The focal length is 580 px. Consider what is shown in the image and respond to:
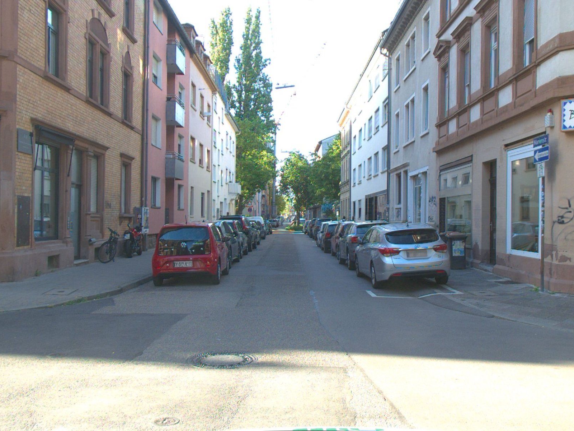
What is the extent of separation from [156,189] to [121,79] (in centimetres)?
765

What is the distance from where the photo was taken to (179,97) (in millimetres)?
32478

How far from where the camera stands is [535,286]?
1271cm

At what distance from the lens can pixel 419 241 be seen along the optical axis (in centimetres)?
1321

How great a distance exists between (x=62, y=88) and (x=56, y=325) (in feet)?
29.5

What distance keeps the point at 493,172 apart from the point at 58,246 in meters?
12.4

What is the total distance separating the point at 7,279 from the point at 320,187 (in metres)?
55.7

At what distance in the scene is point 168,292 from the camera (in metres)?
12.7

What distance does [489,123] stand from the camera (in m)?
16.1

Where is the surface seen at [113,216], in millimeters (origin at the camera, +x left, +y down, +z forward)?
(6138, 20, 20719)

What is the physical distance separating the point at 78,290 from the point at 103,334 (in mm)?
4966

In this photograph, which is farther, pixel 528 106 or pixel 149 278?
pixel 149 278

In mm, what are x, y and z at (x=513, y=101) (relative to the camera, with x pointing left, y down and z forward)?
(-5771, -2760, 14569)

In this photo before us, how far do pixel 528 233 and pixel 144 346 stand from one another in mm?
11252

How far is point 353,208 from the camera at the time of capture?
169ft

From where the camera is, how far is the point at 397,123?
102 feet

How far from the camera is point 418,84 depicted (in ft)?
84.7

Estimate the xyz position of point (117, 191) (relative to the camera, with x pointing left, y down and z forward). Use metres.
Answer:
(6.13, -0.83, 21.19)

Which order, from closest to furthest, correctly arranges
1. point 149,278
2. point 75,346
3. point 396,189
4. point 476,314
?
point 75,346 → point 476,314 → point 149,278 → point 396,189

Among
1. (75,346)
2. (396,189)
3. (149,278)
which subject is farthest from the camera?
(396,189)

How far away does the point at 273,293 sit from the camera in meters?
12.4

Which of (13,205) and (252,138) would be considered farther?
(252,138)

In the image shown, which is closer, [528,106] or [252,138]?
[528,106]
